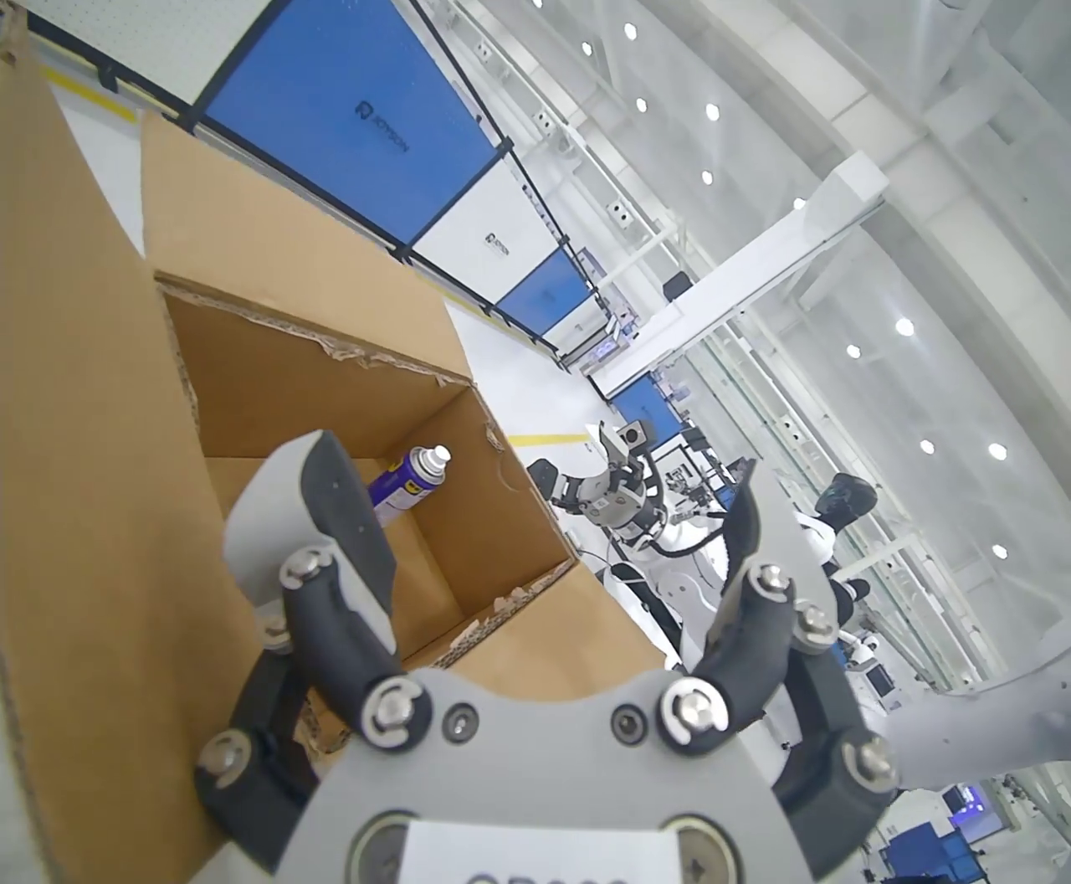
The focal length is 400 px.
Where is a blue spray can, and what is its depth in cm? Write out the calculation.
Pixel: (411, 480)
Edges: (396, 465), (423, 498)
Size in the image = √((423 − 396)² + (498 − 465)²) = 43 px
Physical size ≈ 3.9 cm
Distance = focal length × physical size / size in the image = 400 × 3.9 / 43 = 36.3 cm
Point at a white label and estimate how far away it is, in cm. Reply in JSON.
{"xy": [440, 851], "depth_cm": 4.7}
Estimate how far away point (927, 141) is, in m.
4.232
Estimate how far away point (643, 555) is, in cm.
47.4
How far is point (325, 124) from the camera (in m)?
1.948
